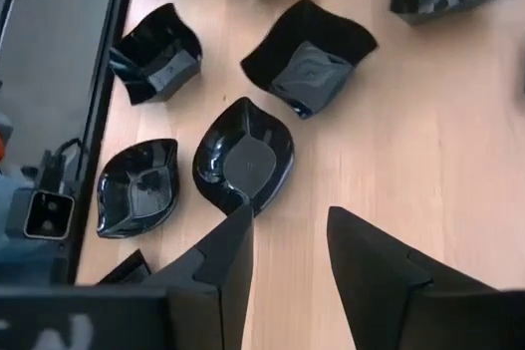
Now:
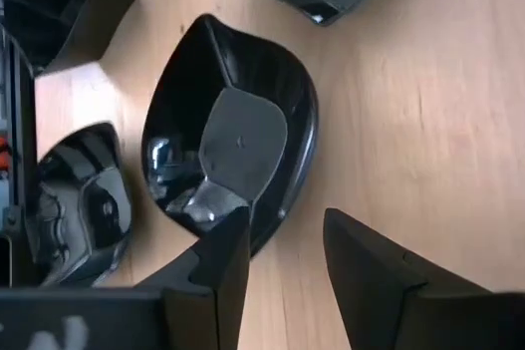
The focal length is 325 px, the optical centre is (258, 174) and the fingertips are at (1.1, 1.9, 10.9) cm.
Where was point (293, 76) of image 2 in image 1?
[284, 137]
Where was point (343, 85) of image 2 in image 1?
[306, 148]
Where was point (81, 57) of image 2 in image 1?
[158, 99]
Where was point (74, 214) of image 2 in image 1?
[134, 188]
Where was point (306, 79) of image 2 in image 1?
[290, 140]
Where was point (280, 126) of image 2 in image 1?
[272, 160]
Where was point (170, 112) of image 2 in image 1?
[213, 141]
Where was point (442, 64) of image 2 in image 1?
[352, 146]
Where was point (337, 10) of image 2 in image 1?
[312, 111]
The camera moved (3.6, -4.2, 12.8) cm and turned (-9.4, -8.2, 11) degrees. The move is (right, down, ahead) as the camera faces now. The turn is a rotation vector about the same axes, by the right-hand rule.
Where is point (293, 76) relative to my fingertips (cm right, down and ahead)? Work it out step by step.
Match in image 1: (284, 137)
Lens distortion: small
Corrected for the turn = (284, 137) rotated by (9.4, 8.2, -11) degrees = (320, 71)
Disparity in x = 320 − 293 = 27 px
Pixels from centre = 320 − 258 = 62 px
Depth = (focal length × move right − pixels from centre × move ahead) ÷ disparity = (325 × 3.6 − 62 × 12.8) ÷ 27 = (1170 − 793.6) ÷ 27 = 376.4 ÷ 27 = 13.9 cm
Right of the camera = (x − centre x) × depth ÷ focal length = (293 − 258) × 13.9 ÷ 325 = 1.5 cm
Down from the camera = (y − centre y) × depth ÷ focal length = (76 − 174) × 13.9 ÷ 325 = -4.2 cm
Offset = (right, down, depth) − fingertips = (1.5, -4.2, 13.9) − (1.1, 1.9, 10.9) = (0.4, -6.1, 3.0) cm
Would the fingertips close on that exact spot? no
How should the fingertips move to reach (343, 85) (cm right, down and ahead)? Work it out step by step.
Match in image 1: (306, 148)
Lens distortion: small
Corrected for the turn = (306, 148) rotated by (9.4, 8.2, -11) degrees = (345, 78)
Disparity in y = 78 − 85 = -7 px, too small to triangulate
Depth ≈ 14.1 cm
Right of the camera = (x − centre x) × depth ÷ focal length = (343 − 258) × 14.1 ÷ 325 = 3.7 cm
Down from the camera = (y − centre y) × depth ÷ focal length = (85 − 174) × 14.1 ÷ 325 = -3.9 cm
Offset = (right, down, depth) − fingertips = (3.7, -3.9, 14.1) − (1.1, 1.9, 10.9) = (2.6, -5.8, 3.2) cm
Would the fingertips close on that exact spot? no
